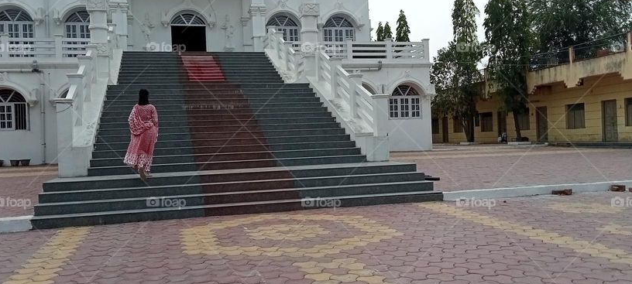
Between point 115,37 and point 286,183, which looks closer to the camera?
point 286,183

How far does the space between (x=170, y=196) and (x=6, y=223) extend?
2.27m

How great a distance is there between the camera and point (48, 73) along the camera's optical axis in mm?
20076

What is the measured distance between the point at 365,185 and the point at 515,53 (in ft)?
73.5

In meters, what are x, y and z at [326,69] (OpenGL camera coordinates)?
(0.27, 1.87, -14.30)

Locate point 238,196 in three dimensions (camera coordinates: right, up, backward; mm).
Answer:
(-1224, -860, -8821)

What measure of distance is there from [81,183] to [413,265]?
5.73 metres

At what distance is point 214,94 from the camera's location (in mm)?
14244

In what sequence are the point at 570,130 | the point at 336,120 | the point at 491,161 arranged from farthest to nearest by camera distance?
the point at 570,130, the point at 491,161, the point at 336,120

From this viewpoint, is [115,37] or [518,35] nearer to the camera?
[115,37]

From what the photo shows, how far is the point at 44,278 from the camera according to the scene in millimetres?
4988

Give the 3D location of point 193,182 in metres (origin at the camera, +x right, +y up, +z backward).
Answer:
(-2.03, -0.66, -9.16)

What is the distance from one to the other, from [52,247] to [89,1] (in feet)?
31.2

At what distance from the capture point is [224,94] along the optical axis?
14.4 metres

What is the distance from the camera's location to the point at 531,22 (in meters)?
32.3

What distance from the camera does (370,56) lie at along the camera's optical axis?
932 inches

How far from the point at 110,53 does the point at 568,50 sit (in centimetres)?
2074

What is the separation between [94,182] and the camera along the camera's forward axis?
8653mm

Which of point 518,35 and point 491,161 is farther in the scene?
point 518,35

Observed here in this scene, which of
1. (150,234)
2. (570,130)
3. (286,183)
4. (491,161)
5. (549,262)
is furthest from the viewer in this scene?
(570,130)

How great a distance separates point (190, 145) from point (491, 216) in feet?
19.5

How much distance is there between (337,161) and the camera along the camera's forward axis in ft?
35.8

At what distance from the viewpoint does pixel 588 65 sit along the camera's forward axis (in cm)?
2502
